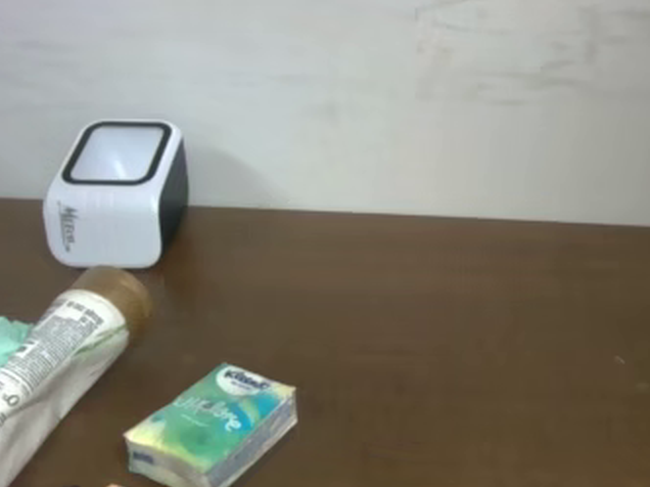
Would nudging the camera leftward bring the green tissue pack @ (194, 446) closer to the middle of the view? Yes.
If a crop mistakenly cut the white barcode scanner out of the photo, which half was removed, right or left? Left.
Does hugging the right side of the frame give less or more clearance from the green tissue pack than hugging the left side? More.
